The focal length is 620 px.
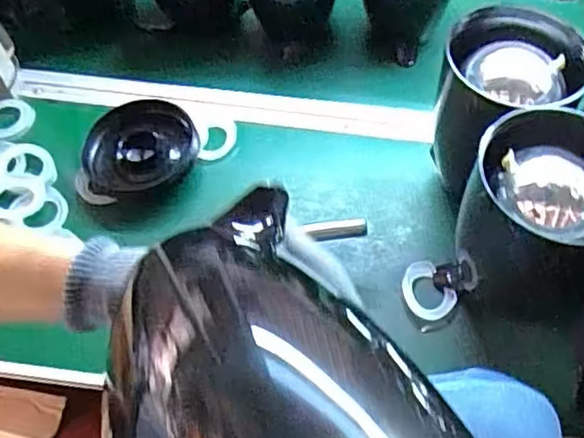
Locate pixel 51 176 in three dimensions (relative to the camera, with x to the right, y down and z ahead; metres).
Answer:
(-0.258, -0.045, 0.712)

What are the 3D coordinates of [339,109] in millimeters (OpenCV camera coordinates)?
(61, -130, 743)

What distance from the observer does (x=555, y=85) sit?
1.807ft

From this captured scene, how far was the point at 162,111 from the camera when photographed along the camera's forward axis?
706mm

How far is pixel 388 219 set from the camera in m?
0.666

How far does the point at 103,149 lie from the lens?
2.263ft

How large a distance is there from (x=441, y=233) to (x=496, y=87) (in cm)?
16.7

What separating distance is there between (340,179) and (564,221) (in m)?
0.286

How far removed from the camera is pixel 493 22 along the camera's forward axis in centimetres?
57.4

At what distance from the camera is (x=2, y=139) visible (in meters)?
0.744

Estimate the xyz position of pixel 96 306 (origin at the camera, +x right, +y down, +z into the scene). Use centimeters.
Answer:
(-9.8, 4.6, 32.6)

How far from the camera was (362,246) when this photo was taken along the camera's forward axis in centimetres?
65.4

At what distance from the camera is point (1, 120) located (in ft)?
2.548

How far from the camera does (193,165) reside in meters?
0.718
